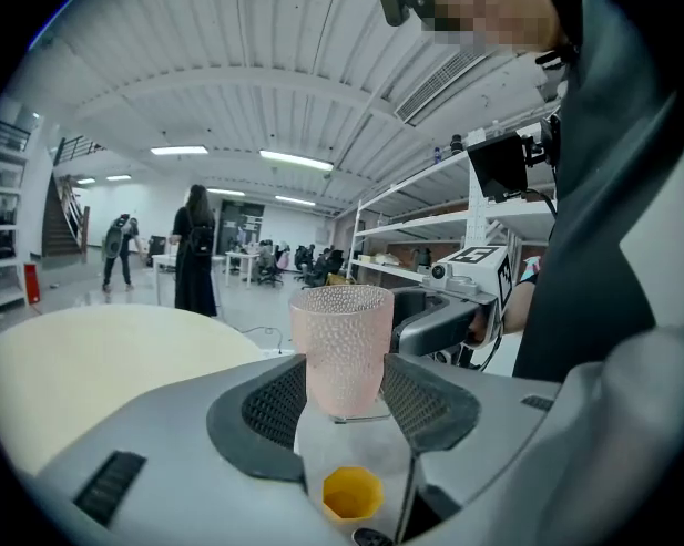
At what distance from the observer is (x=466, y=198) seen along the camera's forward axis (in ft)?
4.59

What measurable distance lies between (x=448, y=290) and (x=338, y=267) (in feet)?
10.39

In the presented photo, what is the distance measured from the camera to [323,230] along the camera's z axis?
5.15 metres

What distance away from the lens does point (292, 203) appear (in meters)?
4.99

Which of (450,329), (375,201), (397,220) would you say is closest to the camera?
(450,329)

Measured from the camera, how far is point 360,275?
3.66 meters

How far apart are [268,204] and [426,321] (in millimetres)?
5899

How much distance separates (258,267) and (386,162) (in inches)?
156.41

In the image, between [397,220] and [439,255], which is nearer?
[439,255]

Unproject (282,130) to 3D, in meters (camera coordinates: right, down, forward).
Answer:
(-0.994, -2.354, 2.171)

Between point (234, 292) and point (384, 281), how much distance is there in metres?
2.99

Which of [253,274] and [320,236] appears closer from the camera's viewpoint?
[253,274]

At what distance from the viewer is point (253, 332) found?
1.88 m

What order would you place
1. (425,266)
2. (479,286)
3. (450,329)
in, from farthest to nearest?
(425,266)
(479,286)
(450,329)

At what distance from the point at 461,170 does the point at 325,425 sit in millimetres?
2072

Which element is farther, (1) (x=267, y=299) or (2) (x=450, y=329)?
(1) (x=267, y=299)

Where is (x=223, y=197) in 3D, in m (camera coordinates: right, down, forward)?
(-4.105, -2.597, 4.811)

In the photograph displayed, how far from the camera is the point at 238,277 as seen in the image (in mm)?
4514

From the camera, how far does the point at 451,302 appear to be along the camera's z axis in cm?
14.9

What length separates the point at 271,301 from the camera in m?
3.10

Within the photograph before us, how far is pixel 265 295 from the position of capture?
135.17 inches

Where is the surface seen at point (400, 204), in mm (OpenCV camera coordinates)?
(783, -920, 2071)

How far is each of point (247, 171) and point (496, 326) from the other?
5.23m
